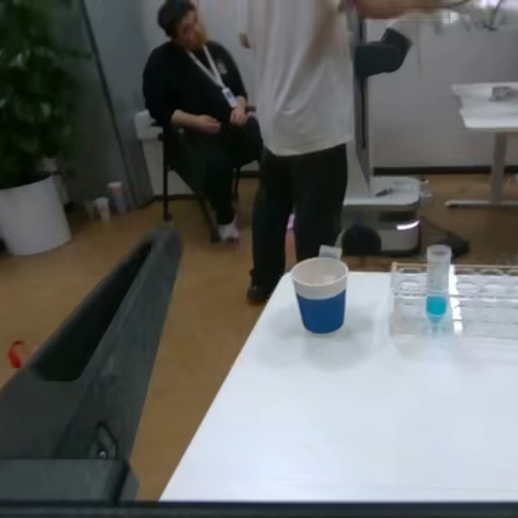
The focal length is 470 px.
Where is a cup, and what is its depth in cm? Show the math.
Position in the image: (321, 274)
Opposite edges: (320, 258), (320, 334)
Span in the image = 334 - 258 = 76 px
Actual span ≈ 10.6 cm
Depth = focal length * actual span / span in the image = 470 * 10.6 / 76 = 65.6 cm
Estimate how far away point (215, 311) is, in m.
2.041
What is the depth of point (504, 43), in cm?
310.5
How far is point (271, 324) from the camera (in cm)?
68.7
